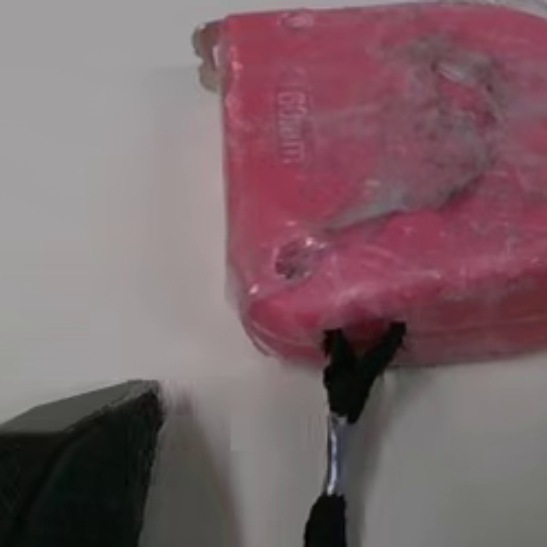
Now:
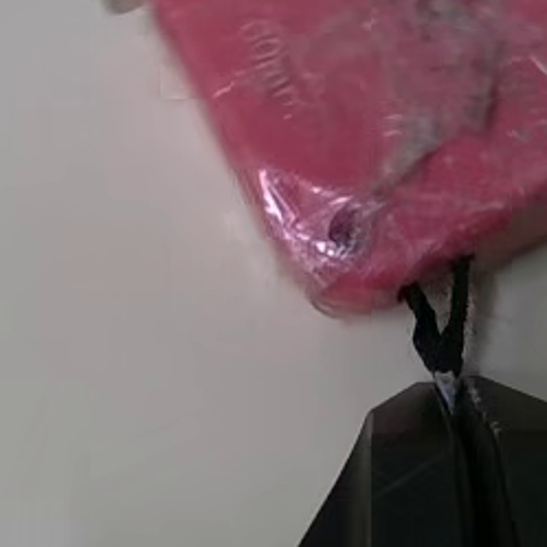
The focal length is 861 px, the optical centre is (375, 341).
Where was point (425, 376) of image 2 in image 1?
moved
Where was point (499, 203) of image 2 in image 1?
moved
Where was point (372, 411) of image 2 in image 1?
moved
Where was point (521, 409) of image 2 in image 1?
on the gripper
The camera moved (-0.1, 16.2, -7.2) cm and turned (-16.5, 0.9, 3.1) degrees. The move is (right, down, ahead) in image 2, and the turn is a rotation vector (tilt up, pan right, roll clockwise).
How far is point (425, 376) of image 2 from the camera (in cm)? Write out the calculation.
In image 1: it moved, so can't triangulate
Depth ≈ 10.1 cm
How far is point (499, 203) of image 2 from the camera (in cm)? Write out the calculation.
In image 1: it moved, so can't triangulate
Depth ≈ 9.7 cm
